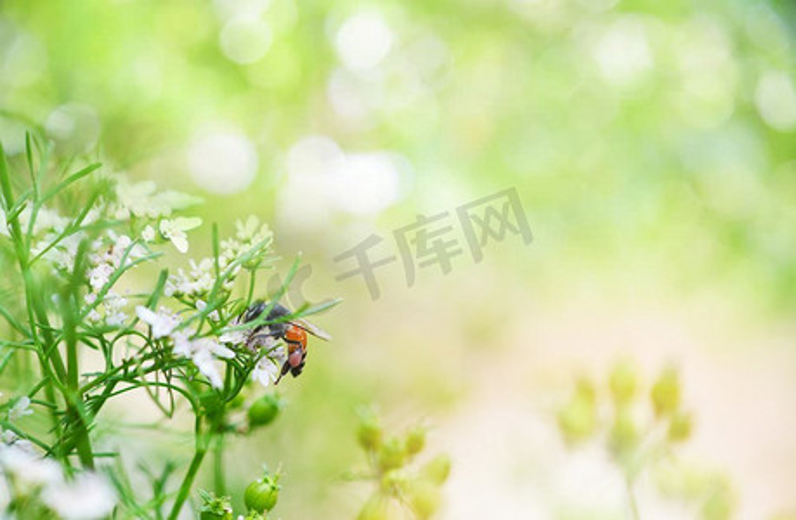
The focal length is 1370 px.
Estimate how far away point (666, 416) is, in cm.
21.2
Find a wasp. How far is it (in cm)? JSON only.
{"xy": [285, 333], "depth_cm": 16.5}
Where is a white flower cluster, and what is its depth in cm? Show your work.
Pixel: (215, 347)
Edges: (136, 312), (280, 366)
Apparent size = √((280 − 136)² + (366 − 312)²) = 154 px
True size ≈ 1.7 cm
Depth = focal length × true size ÷ apparent size = 1370 × 1.7 ÷ 154 = 15.1 cm
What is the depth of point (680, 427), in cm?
20.8
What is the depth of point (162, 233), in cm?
16.2
